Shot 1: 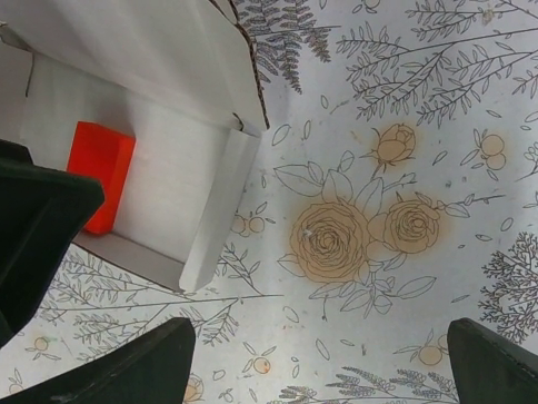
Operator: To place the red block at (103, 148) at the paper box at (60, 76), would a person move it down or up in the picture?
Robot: up
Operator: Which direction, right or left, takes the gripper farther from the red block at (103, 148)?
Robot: right
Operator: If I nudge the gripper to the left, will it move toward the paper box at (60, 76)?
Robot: yes
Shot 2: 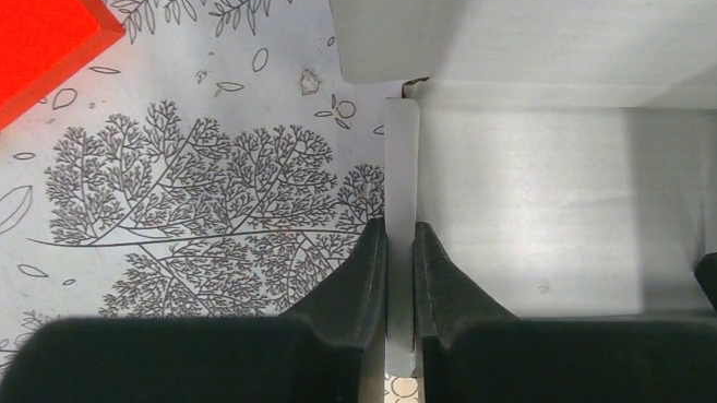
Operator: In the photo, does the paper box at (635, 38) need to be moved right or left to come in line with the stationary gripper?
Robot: left
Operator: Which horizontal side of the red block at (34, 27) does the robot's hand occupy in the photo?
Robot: right
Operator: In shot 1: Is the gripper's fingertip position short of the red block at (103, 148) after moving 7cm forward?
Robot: yes
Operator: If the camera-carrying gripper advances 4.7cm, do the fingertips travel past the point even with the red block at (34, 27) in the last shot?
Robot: yes
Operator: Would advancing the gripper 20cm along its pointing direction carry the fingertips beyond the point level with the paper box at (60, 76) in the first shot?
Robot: yes
